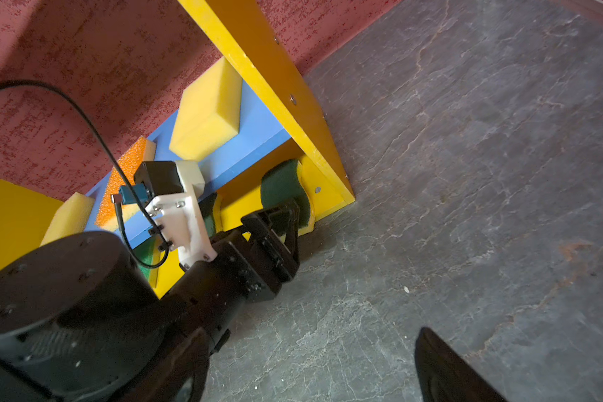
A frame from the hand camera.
[request] How much distance separates the camera from the wavy dark green sponge, in centimeters? Reply in plain English.
[reply] The photo places the wavy dark green sponge at a depth of 34.4 centimeters.
[request] is the gripper right of the wavy dark green sponge
Write 1 for yes and 0 for no.
[reply] 1
